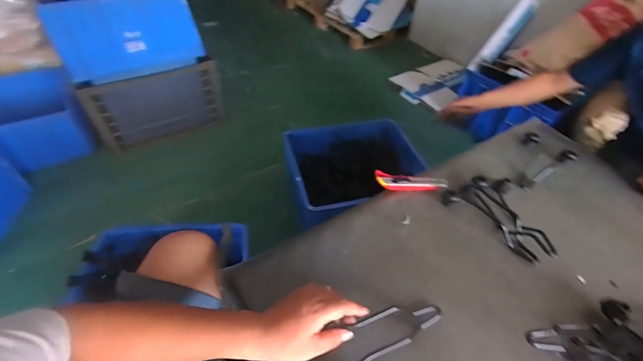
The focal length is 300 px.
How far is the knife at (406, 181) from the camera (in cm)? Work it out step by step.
Edge pixels: (374, 175), (447, 187)
Physical size across the view ≈ 15.8 cm
Size in the image = √((447 − 374)² + (187 − 175)²) = 74 px
Depth = focal length × physical size / size in the image = 300 × 15.8 / 74 = 64.1 cm
